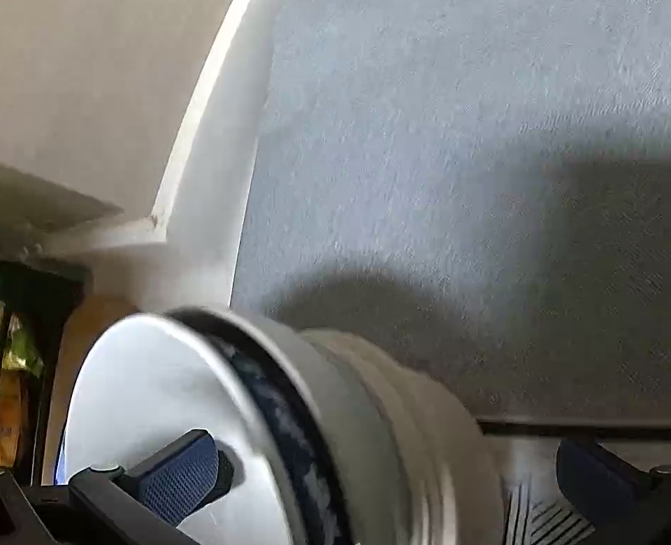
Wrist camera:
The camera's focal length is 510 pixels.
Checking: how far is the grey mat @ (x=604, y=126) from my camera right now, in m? The grey mat @ (x=604, y=126) appears at a camera distance of 0.163 meters.
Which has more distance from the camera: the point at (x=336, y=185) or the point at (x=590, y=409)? Between the point at (x=590, y=409) and the point at (x=336, y=185), the one lying at greater depth is the point at (x=336, y=185).
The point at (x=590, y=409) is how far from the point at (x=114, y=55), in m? The point at (x=114, y=55) and the point at (x=590, y=409) are 0.331 meters apart.
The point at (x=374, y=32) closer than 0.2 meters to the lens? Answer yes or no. No
